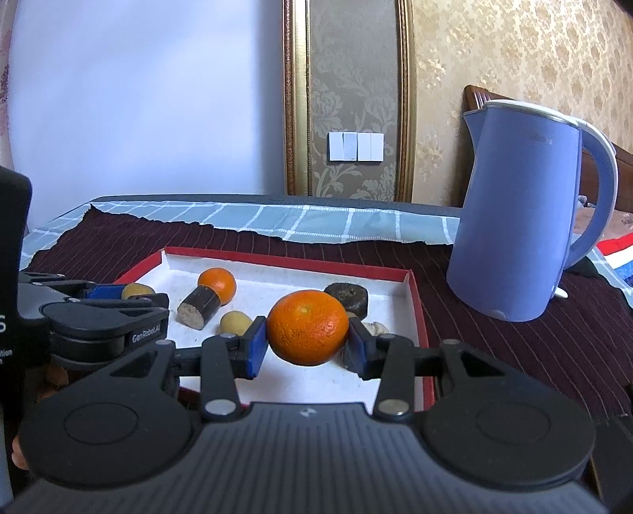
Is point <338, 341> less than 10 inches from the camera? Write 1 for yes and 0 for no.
1

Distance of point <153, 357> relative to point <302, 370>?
6.8 inches.

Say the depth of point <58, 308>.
4.0 inches.

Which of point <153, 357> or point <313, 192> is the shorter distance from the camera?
Point <153, 357>.

